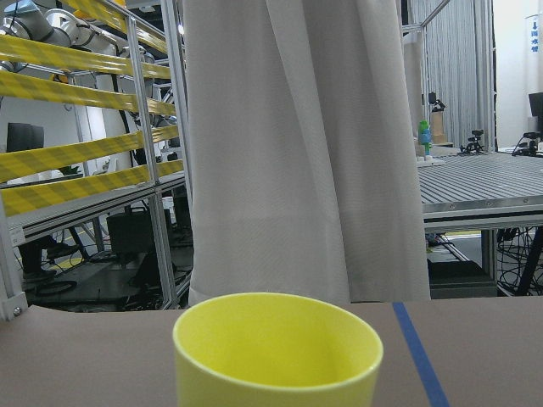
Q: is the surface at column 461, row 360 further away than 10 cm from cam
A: Yes
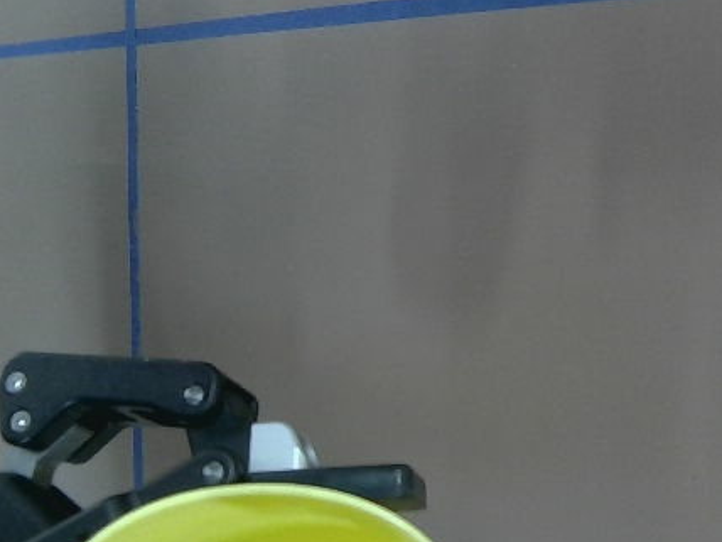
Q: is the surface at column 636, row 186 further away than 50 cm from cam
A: No
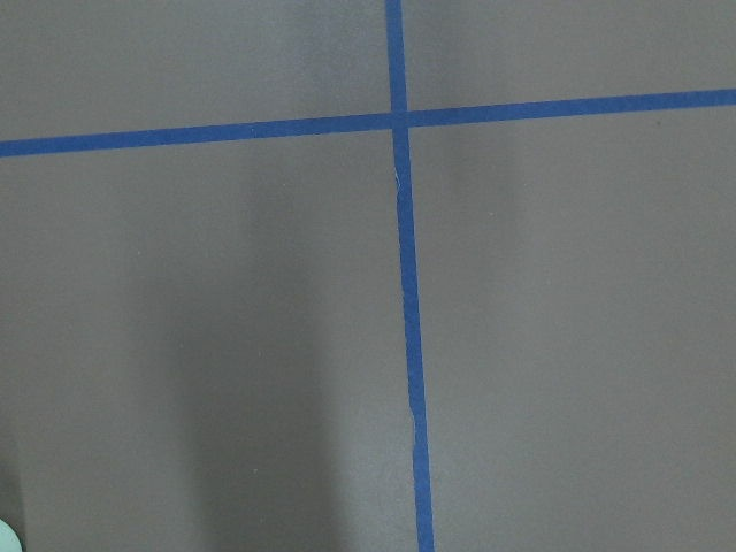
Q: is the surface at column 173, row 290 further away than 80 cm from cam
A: No
